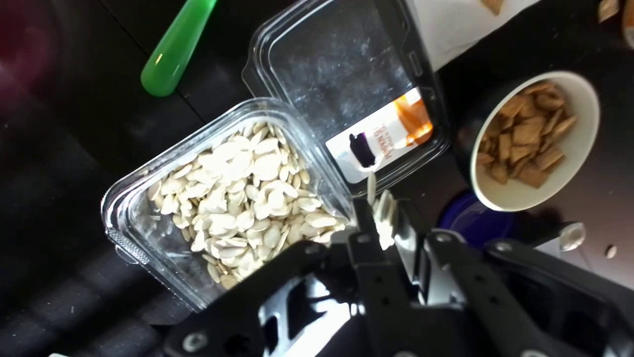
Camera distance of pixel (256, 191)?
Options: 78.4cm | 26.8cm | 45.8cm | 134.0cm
26.8cm
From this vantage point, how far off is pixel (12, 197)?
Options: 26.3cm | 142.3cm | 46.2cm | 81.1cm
26.3cm
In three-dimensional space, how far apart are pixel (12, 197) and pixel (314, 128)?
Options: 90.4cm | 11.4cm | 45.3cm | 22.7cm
22.7cm
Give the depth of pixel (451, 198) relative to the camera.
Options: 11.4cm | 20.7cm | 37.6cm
37.6cm
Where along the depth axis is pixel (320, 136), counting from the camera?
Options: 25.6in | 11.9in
11.9in
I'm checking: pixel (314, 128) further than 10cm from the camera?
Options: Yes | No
Yes
